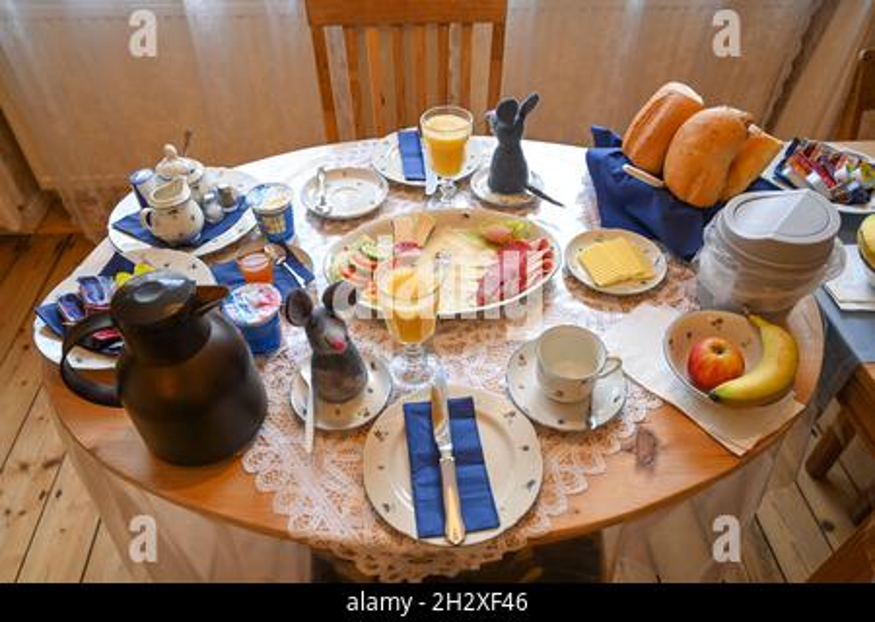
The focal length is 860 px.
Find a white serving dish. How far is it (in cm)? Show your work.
Location: (450, 222)
Edge pixels: (333, 245), (560, 257)
Size in pixels = √((560 - 333)² + (257 - 245)²) = 227 px
True size ≈ 33.3 cm
Distance = focal length · true size / size in pixels = 860 · 33.3 / 227 = 126.2 cm
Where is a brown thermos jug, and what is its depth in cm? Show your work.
Location: (175, 370)
Edge pixels: (115, 292), (240, 448)
Size in pixels = √((240 - 115)² + (448 - 292)²) = 200 px
True size ≈ 20.7 cm
Distance = focal length · true size / size in pixels = 860 · 20.7 / 200 = 89.0 cm
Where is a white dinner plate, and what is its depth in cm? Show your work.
Location: (72, 286)
Edge pixels: (37, 348), (189, 255)
Size in pixels = √((189 - 37)² + (348 - 255)²) = 178 px
True size ≈ 23.7 cm
Distance = focal length · true size / size in pixels = 860 · 23.7 / 178 = 114.5 cm
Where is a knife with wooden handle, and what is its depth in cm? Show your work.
Location: (446, 461)
Edge pixels: (438, 368), (455, 543)
Size in pixels = √((455 - 438)² + (543 - 368)²) = 176 px
True size ≈ 18.6 cm
Distance = focal length · true size / size in pixels = 860 · 18.6 / 176 = 90.9 cm
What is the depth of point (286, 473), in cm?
94.6
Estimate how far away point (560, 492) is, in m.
0.930
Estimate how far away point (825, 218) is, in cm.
102.3
